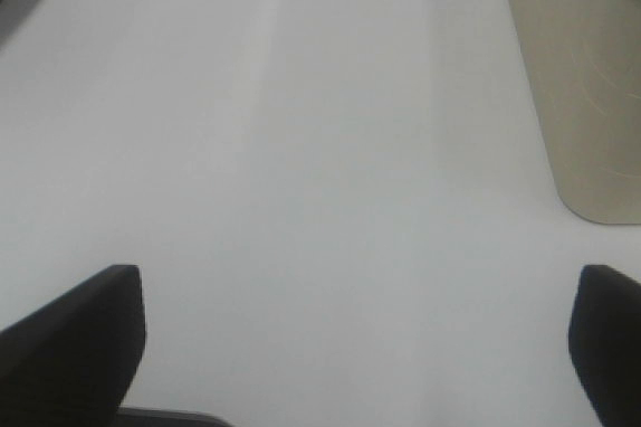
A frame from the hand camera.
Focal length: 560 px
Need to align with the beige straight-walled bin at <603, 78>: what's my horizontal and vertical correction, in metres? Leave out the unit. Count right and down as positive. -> (+0.143, -0.002)
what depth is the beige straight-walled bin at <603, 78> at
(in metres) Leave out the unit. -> 0.317
